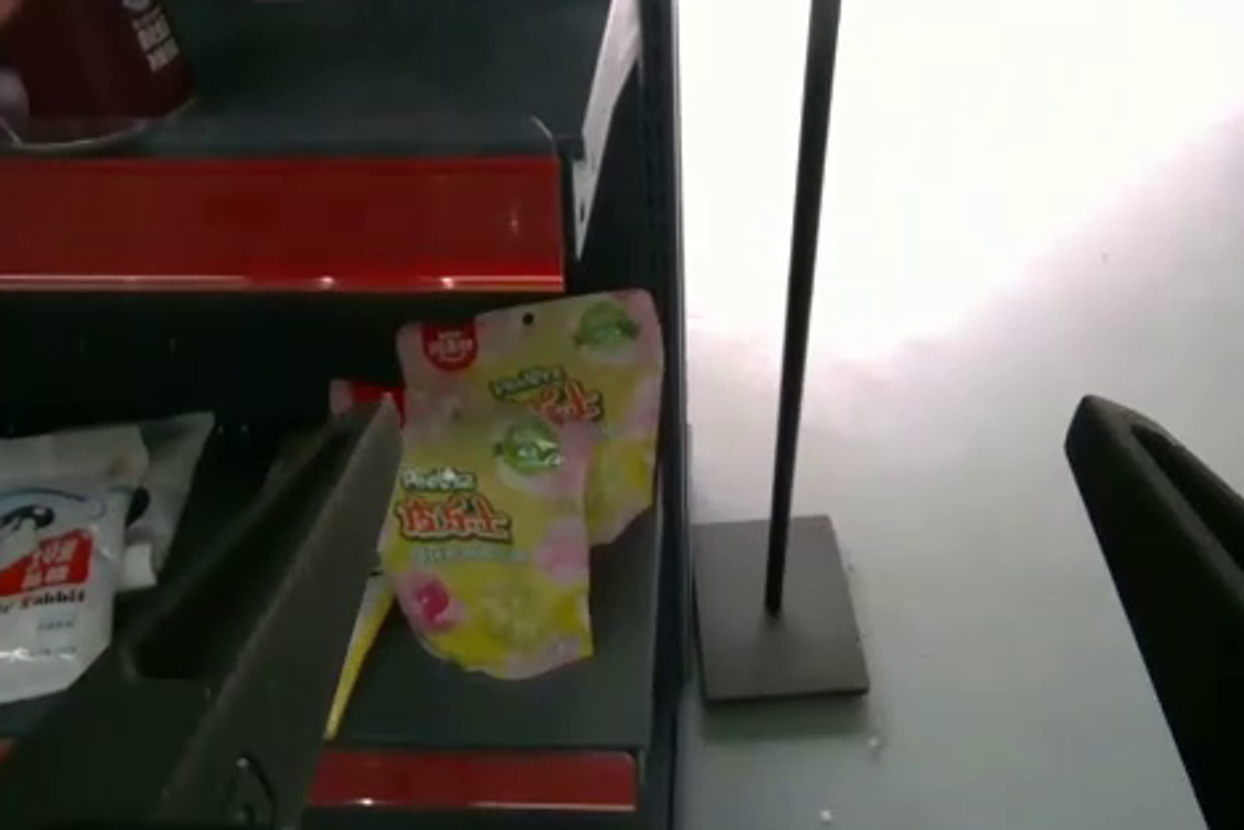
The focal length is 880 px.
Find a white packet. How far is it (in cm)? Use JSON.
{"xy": [19, 632], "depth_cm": 61.0}
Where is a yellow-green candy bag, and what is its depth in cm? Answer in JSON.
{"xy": [486, 539], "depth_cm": 53.7}
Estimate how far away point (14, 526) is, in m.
0.649
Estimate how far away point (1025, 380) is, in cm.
156.8
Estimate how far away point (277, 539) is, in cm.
9.6
